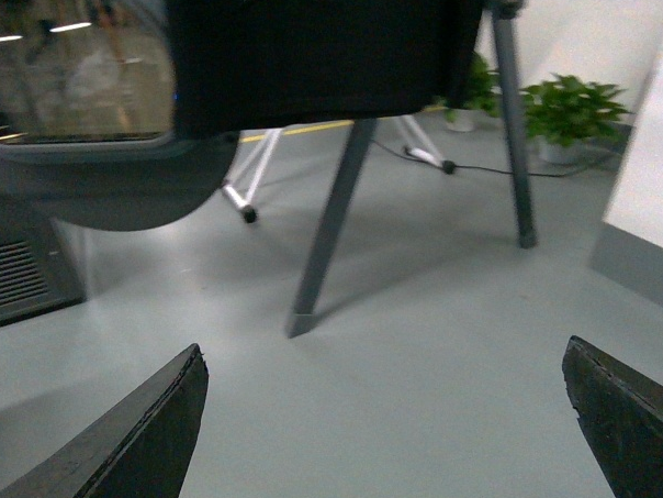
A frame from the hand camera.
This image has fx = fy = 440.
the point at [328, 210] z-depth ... 771 mm.
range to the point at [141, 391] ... 80 mm.
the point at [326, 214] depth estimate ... 776 mm.
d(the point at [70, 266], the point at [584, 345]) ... 1161 mm.
